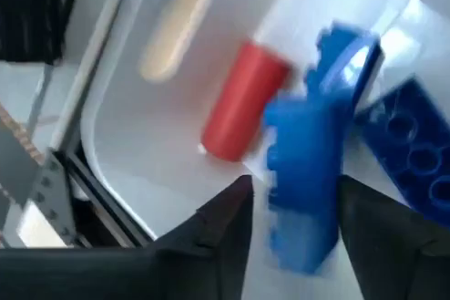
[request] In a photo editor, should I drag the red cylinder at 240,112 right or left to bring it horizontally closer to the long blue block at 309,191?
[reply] right
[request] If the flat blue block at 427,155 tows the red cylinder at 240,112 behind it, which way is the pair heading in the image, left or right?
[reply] right
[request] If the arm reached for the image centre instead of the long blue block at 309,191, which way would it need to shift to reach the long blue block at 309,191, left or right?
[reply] right
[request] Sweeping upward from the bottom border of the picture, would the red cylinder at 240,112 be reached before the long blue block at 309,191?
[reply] no
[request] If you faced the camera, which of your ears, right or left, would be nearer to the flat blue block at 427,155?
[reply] left
